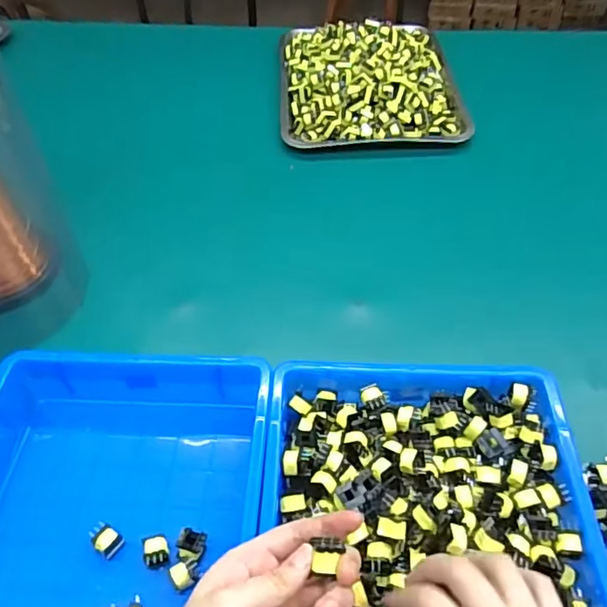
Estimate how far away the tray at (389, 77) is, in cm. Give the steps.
Opposite edges: (280, 132), (473, 125)
Physical span ≈ 31.3 cm
Span in pixels = √((473 - 280)² + (132 - 125)²) = 193 px
Focal length ≈ 550 px
Distance from the camera = focal length · physical span / span in pixels = 550 · 31.3 / 193 = 89.2 cm
